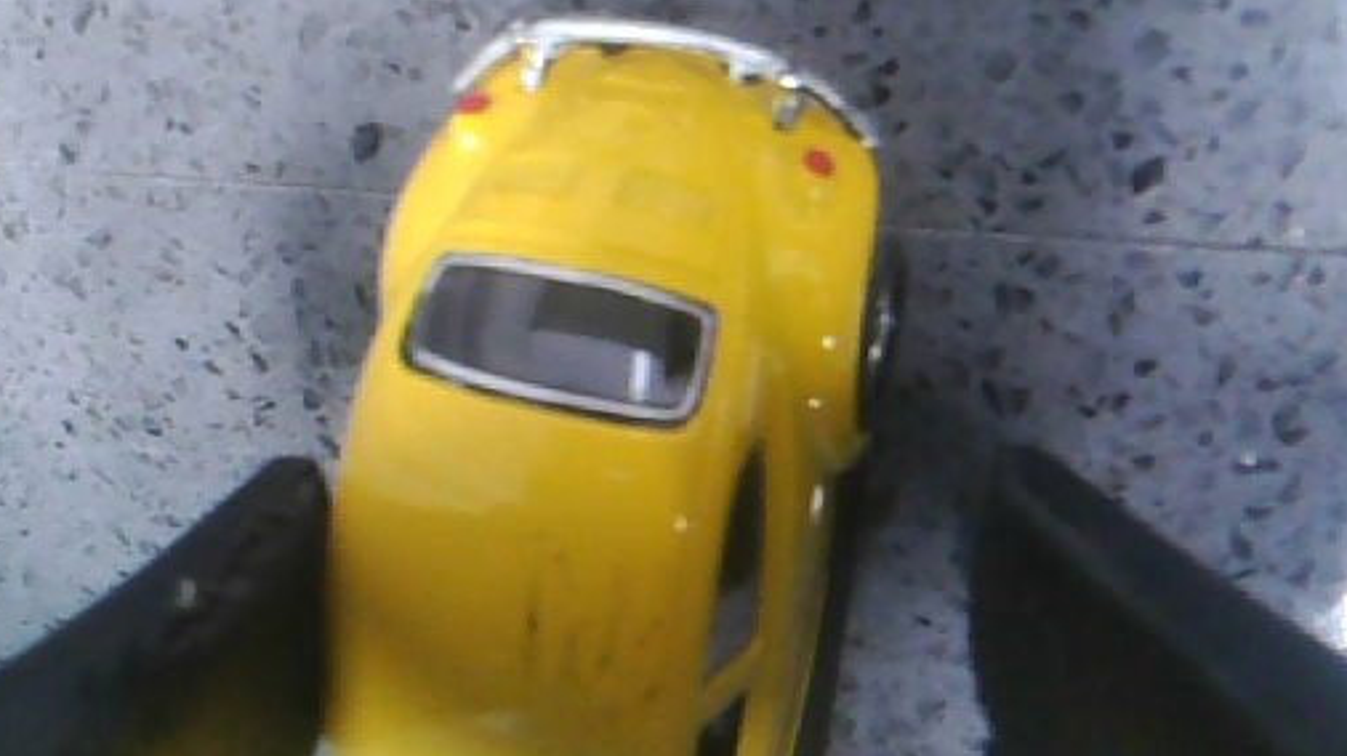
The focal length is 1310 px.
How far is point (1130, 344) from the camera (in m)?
0.117
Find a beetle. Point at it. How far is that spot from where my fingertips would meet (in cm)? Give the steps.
Where the fingertips would meet: at (641, 613), depth ≈ 11.6 cm
Beetle: at (594, 533), depth ≈ 9.7 cm
Ahead = object depth - fingertip depth = 9.7 - 11.6 = -1.9 cm
Right of the fingertips ≈ -0.3 cm
Down from the fingertips ≈ -1.1 cm
Distance = √(ahead² + right² + down²) = √((-1.9)² + (-0.3)² + (-1.1)²) = 2.2 cm
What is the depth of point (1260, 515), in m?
0.117
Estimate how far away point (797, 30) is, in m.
0.121
